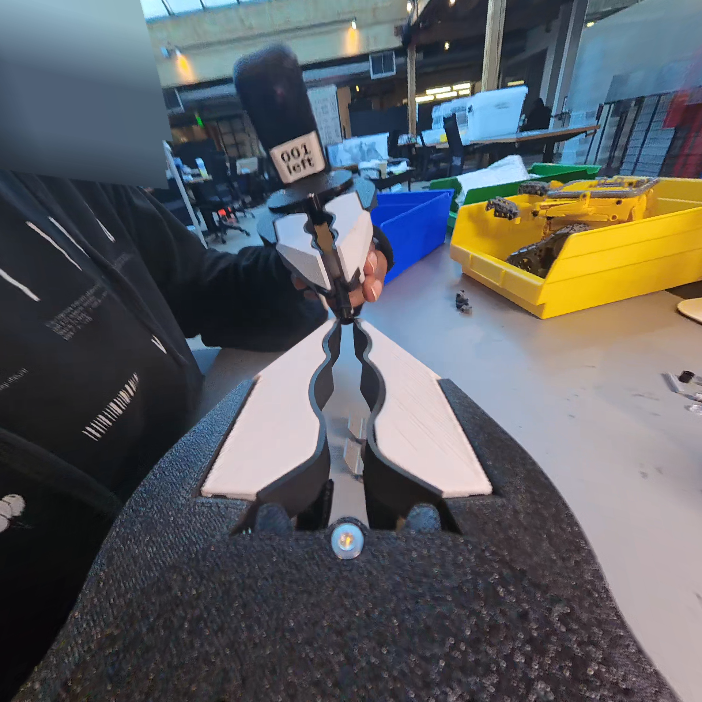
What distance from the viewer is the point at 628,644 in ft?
0.143

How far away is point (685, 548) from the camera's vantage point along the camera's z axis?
159mm

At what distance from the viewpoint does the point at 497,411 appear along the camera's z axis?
0.826 feet

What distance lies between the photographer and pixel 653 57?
348.4cm

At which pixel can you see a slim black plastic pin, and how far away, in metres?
(343, 308), 0.152 metres

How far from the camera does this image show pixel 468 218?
46.4cm

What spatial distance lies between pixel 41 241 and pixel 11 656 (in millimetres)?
230

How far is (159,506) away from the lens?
0.198 feet

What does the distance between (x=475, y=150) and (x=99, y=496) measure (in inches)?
162.04

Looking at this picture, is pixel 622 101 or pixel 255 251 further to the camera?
pixel 622 101

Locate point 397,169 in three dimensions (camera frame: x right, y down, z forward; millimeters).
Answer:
(342, -1318, 2142)

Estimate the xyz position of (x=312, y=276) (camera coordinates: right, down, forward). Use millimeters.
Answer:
(-21, -41, 162)

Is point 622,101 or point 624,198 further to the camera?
point 622,101

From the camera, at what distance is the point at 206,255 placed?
0.406 meters

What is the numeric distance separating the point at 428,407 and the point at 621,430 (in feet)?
0.755

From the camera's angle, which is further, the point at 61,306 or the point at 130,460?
the point at 130,460

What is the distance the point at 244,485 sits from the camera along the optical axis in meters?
0.064

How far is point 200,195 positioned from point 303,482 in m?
4.866
